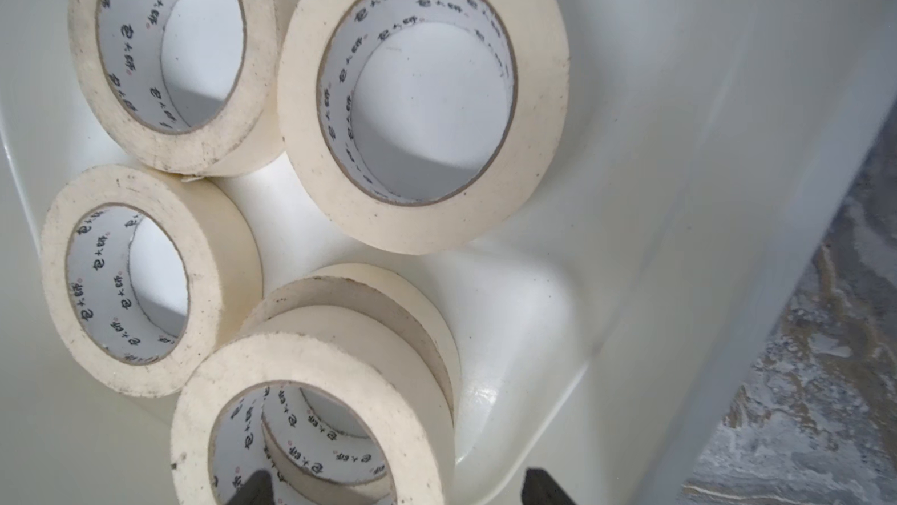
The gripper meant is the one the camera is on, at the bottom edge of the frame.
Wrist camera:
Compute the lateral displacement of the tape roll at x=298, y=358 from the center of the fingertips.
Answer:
left 4 centimeters
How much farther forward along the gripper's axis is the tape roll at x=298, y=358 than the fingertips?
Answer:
5 centimeters
